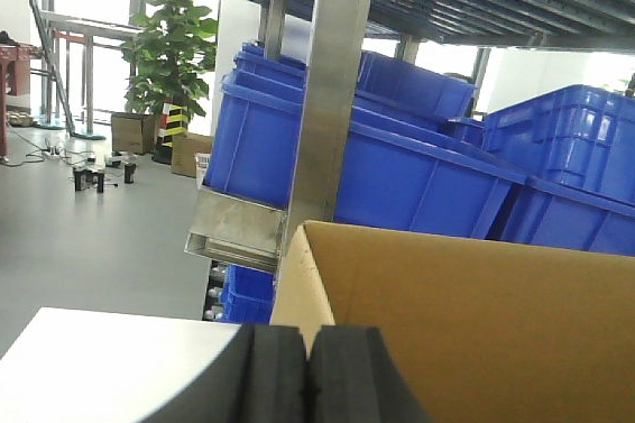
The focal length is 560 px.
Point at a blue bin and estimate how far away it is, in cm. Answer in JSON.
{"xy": [585, 137], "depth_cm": 84.4}
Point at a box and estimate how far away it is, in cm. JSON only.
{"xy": [530, 348], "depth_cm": 50.6}
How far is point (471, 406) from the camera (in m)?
0.52
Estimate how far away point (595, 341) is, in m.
0.51
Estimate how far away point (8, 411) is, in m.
0.55
